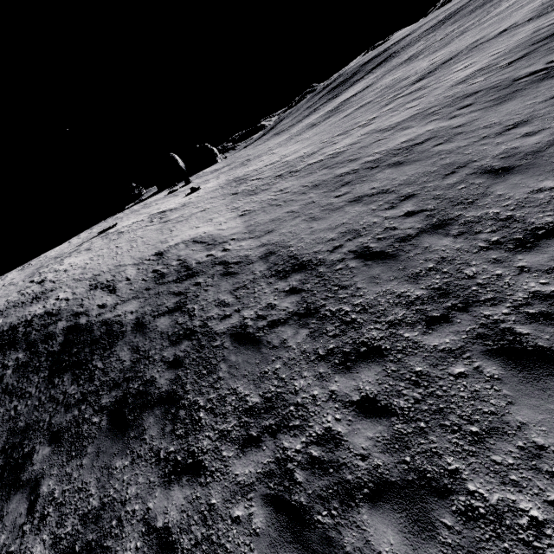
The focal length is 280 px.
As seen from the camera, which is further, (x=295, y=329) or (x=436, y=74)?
(x=436, y=74)

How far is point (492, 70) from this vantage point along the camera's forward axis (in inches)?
563

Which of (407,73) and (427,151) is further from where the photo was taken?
(407,73)

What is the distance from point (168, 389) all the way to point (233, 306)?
299 centimetres

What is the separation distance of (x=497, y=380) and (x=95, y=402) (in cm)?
1022

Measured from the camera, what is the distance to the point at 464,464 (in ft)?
11.4

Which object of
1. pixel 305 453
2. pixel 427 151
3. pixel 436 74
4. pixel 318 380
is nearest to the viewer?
pixel 305 453

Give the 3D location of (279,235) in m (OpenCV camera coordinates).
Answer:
(0.09, -1.78, 11.75)

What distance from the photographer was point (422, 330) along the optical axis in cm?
510

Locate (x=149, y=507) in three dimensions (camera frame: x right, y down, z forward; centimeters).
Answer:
(-241, 436, 523)

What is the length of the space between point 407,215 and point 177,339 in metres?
8.11

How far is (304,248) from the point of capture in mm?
9703

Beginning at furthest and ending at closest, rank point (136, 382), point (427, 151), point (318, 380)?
point (427, 151) → point (136, 382) → point (318, 380)

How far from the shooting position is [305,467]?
439 centimetres

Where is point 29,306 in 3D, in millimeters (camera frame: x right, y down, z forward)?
(-15753, 1904, 17656)

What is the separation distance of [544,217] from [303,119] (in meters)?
62.1

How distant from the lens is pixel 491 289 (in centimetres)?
501

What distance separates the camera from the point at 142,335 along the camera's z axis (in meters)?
10.4

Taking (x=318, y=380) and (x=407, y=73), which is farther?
(x=407, y=73)

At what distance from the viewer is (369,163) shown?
13.0 metres

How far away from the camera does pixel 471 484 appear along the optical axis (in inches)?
130

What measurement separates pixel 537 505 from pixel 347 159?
50.0 ft

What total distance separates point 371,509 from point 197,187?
38126mm
